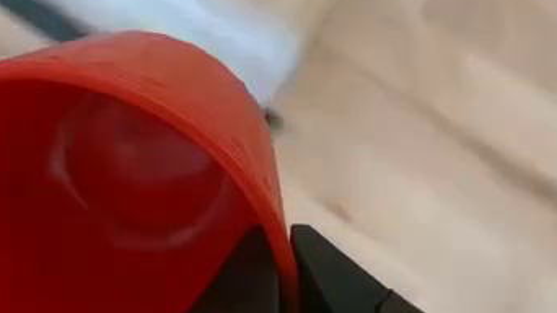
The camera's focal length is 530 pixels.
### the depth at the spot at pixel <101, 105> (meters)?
Approximately 0.160 meters.

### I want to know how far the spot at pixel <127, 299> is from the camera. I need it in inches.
Approximately 6.2 inches.

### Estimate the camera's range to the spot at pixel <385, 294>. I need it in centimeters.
Approximately 7.6 centimeters.

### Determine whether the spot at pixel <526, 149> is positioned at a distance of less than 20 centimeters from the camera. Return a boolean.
False

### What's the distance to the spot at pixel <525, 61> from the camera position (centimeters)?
Approximately 34.5 centimeters.

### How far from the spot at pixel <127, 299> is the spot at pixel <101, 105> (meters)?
Approximately 0.060 meters.

